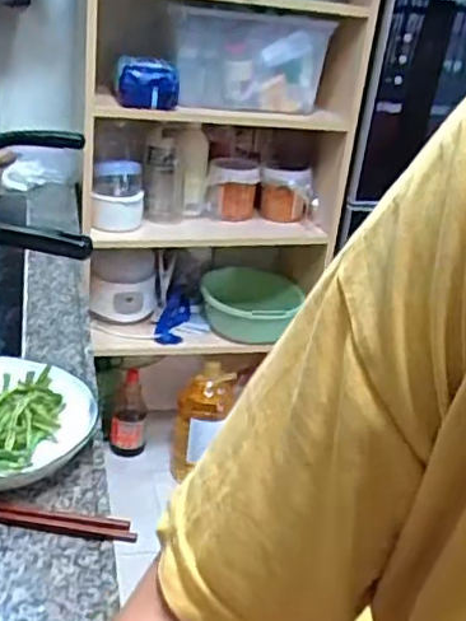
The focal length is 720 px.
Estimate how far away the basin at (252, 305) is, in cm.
196.4
